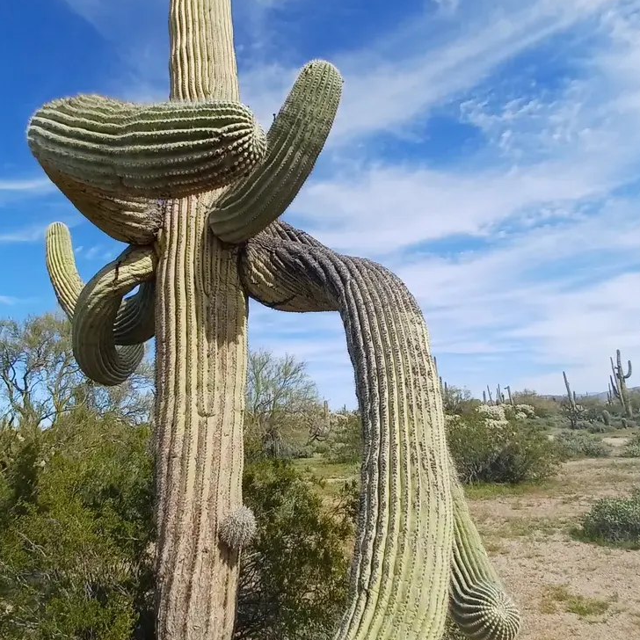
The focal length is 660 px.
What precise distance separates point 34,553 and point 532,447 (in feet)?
34.4

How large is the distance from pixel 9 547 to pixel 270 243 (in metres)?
2.17

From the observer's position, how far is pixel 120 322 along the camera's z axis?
13.4ft

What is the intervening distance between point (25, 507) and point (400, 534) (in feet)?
8.64

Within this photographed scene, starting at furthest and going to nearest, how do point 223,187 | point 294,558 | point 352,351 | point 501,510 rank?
point 501,510 → point 294,558 → point 223,187 → point 352,351

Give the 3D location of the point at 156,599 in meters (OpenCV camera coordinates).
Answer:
(-0.84, 1.42, 3.43)

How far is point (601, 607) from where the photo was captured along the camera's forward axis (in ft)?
18.9

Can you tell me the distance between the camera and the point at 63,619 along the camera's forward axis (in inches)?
131

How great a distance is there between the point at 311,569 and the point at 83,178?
270 cm

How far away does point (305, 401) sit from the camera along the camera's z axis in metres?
15.2

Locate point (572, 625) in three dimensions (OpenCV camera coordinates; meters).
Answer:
(1.91, 2.31, 5.39)

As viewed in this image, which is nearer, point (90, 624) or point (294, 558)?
point (90, 624)

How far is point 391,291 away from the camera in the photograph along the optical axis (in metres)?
2.85

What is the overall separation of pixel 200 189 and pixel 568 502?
8.86 metres

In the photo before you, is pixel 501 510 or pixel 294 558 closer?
pixel 294 558

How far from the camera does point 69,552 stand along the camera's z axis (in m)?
3.49

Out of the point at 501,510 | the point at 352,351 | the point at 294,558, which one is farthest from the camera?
the point at 501,510

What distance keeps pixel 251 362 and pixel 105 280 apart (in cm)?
1126

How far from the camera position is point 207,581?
3290 millimetres

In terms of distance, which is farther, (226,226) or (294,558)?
(294,558)

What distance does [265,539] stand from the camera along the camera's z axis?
13.6 feet

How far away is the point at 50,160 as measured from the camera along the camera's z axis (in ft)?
9.96

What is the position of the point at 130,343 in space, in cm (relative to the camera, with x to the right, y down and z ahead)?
(-123, 14, 419)
